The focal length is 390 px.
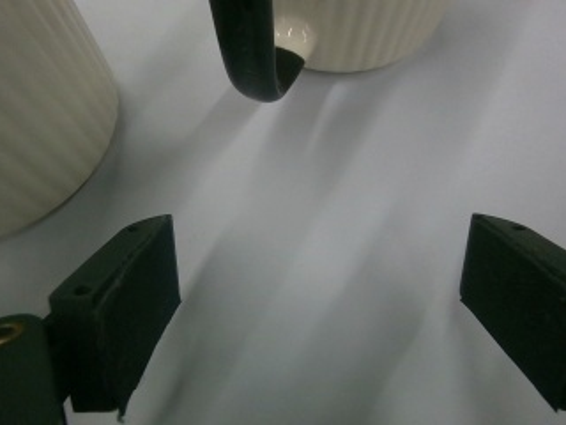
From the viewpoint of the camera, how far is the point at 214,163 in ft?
0.43

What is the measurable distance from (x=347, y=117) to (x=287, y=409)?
9.8cm

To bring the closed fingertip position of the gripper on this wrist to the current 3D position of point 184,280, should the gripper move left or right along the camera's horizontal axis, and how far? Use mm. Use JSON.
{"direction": "left", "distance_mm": 40}

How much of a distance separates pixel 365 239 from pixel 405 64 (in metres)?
0.07

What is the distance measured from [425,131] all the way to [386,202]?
33 millimetres

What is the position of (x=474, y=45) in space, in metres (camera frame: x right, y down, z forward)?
(0.077, -0.067, 0.153)

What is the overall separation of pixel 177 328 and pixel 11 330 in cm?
5.3

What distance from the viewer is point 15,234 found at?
0.397 ft

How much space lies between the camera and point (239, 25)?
80 mm

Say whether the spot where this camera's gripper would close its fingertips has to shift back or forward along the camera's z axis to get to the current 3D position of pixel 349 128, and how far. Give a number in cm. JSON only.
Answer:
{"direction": "forward", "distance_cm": 2.4}

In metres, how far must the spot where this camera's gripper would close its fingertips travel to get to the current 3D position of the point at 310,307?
0.02

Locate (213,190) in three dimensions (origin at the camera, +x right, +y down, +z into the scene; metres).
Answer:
(-0.023, -0.007, 0.128)

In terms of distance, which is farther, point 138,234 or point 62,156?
point 62,156

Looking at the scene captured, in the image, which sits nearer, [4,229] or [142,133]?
[4,229]

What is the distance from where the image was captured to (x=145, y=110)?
139 mm

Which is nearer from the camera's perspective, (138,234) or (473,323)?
(138,234)

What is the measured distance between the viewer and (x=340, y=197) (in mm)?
128

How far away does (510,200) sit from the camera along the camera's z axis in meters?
0.13

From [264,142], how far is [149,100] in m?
0.05

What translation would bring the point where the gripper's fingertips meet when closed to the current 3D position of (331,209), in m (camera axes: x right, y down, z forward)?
(0.006, -0.008, 0.013)

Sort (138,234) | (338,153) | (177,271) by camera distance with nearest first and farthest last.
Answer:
(138,234) → (177,271) → (338,153)

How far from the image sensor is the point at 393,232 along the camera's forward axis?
0.12m

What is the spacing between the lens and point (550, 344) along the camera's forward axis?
6.7 cm

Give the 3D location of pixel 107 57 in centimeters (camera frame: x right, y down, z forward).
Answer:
(-6.8, -6.0, 14.8)

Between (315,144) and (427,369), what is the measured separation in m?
0.08

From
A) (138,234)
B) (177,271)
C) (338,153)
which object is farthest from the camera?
(338,153)

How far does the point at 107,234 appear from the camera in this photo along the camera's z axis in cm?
12.2
